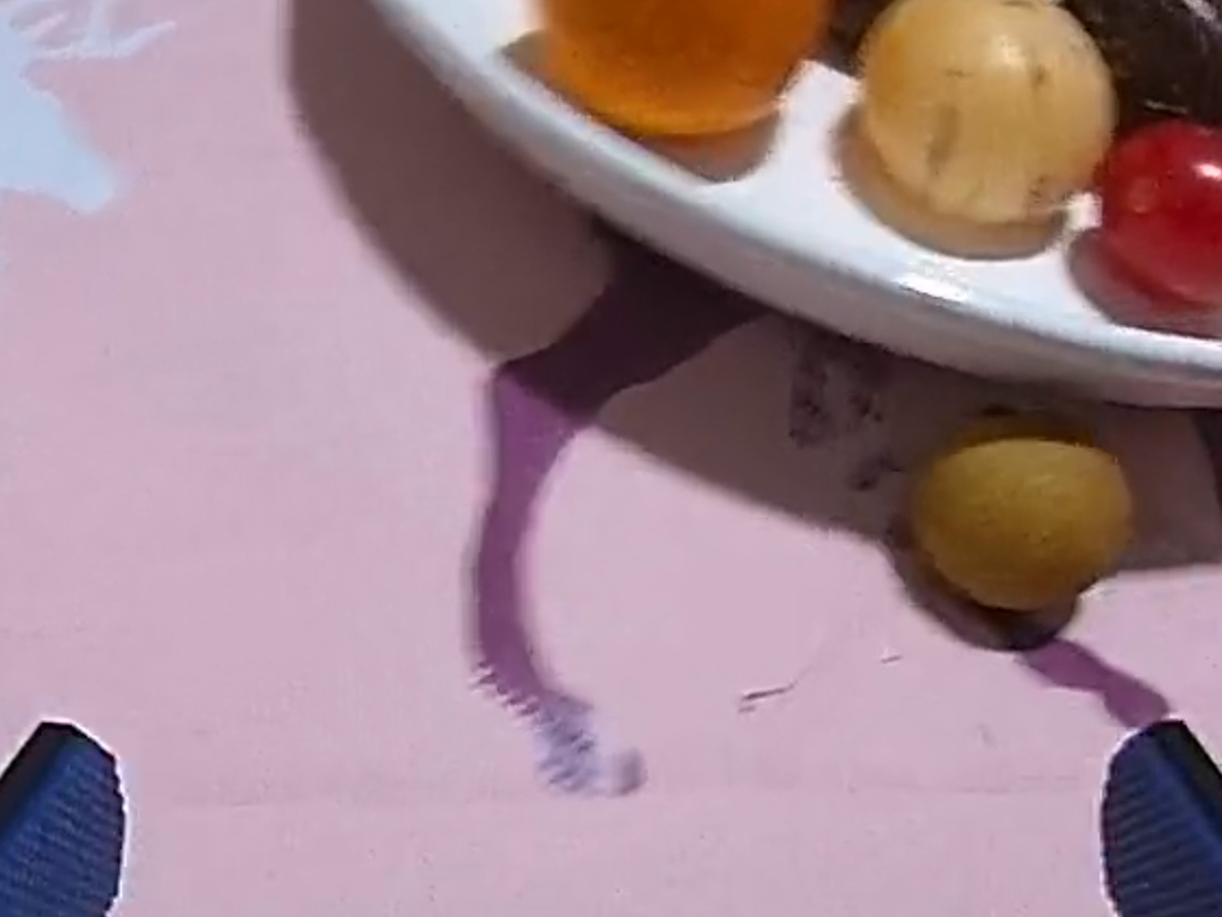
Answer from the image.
### If I flick the small yellow fruit @ (1024, 509) sideways toward whichever left-or-right border of the image is closest, does it go left or right?
right

### Would the small yellow fruit @ (1024, 509) be on the left or right hand side of a person looking over the camera's shoulder?
right

